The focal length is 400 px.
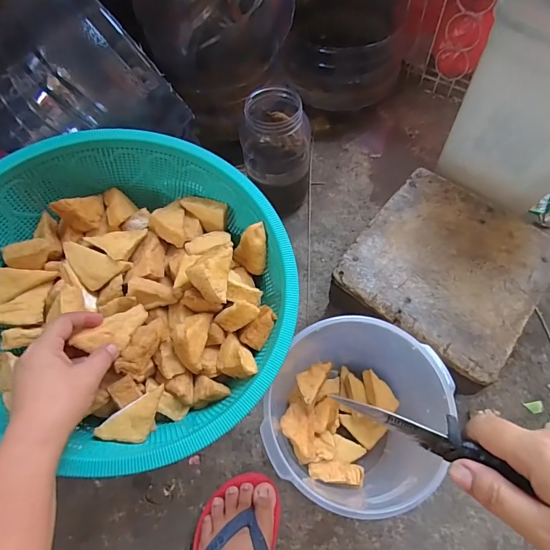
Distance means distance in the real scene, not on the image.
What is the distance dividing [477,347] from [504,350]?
0.109 ft

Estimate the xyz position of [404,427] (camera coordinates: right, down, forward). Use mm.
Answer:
(85, 101, 262)

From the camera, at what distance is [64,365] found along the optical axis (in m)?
0.334

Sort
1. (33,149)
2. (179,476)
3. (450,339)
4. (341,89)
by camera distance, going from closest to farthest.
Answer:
(33,149), (450,339), (179,476), (341,89)

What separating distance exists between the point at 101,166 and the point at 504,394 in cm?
65.4

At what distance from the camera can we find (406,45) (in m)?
0.812

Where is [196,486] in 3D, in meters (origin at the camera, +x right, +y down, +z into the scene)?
(-0.110, 0.299, 0.558)

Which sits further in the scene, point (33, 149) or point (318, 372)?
point (318, 372)

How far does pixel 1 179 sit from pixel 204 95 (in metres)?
0.400

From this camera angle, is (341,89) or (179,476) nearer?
(179,476)

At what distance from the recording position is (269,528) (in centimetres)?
50.0

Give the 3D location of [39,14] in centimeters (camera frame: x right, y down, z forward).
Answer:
(-26.4, -29.2, 44.3)

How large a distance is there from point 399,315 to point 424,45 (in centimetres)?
60.1

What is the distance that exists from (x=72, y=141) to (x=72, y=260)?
0.137 m

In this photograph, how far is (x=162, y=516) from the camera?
1.786 feet

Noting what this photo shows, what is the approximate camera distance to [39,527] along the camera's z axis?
0.279 meters

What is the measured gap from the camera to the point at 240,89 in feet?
2.310

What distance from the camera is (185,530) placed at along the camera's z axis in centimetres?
53.6

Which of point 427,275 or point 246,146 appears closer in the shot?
point 427,275

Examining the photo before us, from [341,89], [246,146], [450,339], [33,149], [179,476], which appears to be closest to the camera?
[33,149]

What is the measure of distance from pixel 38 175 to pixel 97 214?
74 mm

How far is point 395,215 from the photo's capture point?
1.925 ft

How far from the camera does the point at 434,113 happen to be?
841 mm
